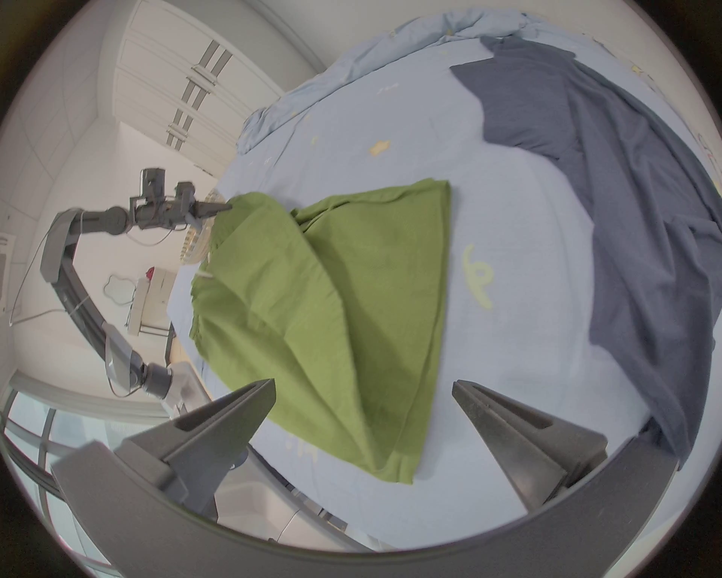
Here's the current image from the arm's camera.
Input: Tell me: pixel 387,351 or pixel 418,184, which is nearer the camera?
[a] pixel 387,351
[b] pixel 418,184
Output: [a] pixel 387,351
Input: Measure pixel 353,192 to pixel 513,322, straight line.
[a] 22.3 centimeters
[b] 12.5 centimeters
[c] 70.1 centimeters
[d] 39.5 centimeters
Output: [a] 22.3 centimeters
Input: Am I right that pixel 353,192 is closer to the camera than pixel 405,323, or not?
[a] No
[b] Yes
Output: [a] No
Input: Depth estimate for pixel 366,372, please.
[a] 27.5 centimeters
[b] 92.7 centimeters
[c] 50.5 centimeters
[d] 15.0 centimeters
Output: [d] 15.0 centimeters
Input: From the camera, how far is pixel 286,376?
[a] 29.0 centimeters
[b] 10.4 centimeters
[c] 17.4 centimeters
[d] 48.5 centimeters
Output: [c] 17.4 centimeters
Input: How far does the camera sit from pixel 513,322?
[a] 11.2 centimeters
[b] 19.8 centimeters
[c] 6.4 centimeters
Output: [a] 11.2 centimeters
